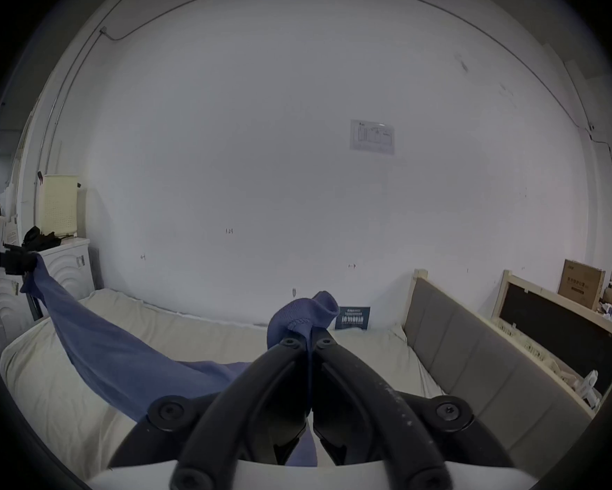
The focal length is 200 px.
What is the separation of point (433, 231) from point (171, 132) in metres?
1.55

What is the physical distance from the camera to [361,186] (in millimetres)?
878

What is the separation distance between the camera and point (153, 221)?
935mm

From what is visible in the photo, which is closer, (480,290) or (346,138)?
(346,138)

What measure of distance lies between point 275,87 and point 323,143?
0.41 m

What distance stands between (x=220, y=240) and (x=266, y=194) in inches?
12.87

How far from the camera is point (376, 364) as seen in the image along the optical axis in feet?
2.15

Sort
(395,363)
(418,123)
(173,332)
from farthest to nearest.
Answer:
(418,123)
(173,332)
(395,363)

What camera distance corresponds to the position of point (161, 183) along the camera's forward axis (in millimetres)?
896

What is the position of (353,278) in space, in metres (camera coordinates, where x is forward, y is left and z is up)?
(0.947, -0.235, -0.166)

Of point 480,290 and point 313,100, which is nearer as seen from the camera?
point 313,100

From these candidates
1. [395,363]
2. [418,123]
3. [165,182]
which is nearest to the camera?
[395,363]

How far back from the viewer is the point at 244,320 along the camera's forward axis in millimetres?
995

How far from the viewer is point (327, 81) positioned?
30.96 inches

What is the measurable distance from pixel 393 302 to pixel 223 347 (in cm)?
85.8

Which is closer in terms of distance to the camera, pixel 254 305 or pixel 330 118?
pixel 330 118

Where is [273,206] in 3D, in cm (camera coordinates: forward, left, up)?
(90.6, 15.4, 17.8)

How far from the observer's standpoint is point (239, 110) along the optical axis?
82.5 cm

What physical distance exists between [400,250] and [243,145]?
0.94m

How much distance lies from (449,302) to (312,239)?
643 mm

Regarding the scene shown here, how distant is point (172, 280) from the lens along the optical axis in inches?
38.63

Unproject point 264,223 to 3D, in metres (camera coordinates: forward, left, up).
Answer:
(0.919, 0.197, 0.099)

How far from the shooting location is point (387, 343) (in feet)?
2.60
